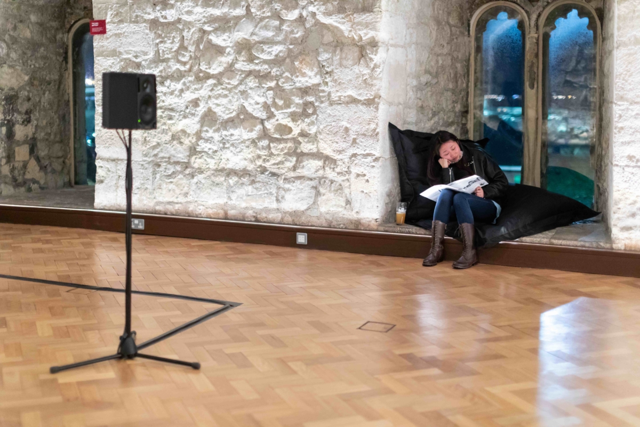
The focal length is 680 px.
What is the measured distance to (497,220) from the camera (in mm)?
4965

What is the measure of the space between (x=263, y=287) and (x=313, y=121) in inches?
69.2

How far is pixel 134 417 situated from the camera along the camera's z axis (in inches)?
91.9

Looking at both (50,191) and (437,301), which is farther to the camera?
(50,191)

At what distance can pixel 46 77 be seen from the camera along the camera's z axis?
7.85m

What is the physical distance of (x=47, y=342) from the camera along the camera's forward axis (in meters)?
3.14

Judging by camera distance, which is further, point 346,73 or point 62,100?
point 62,100

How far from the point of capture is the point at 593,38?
19.6ft

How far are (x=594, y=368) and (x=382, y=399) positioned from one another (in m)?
0.97

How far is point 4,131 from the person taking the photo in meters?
7.37

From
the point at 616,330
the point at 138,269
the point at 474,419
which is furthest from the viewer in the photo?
the point at 138,269

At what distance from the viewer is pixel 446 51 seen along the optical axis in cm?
617

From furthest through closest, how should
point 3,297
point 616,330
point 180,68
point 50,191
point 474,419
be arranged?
point 50,191, point 180,68, point 3,297, point 616,330, point 474,419

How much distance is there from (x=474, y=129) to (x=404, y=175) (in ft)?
4.62

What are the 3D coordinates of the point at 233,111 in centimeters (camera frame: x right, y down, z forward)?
(-73, -86, 577)

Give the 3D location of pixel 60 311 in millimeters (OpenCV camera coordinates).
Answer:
(-1399, 528, 3676)

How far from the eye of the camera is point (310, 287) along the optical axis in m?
4.24

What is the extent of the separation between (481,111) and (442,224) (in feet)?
6.72

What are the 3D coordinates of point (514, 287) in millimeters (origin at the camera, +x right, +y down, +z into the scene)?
(1206, 458, 4230)

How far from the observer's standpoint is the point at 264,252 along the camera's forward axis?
17.7 ft

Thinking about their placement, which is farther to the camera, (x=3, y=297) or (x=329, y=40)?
(x=329, y=40)

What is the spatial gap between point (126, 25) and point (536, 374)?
4.82 m

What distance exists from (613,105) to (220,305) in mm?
2834
